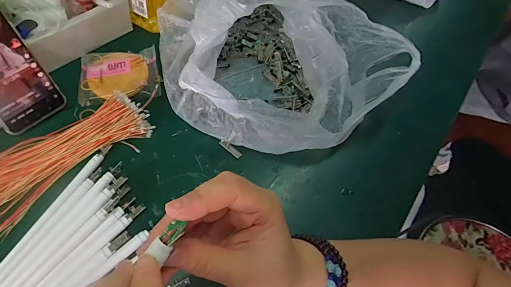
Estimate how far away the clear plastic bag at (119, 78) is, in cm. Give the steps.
Edges: (80, 76), (160, 76)
True span ≈ 11.5 cm
Apparent span = 160 - 80 = 80 px
Focal length ≈ 330 px
Depth = focal length · true span / apparent span = 330 · 11.5 / 80 = 47.4 cm
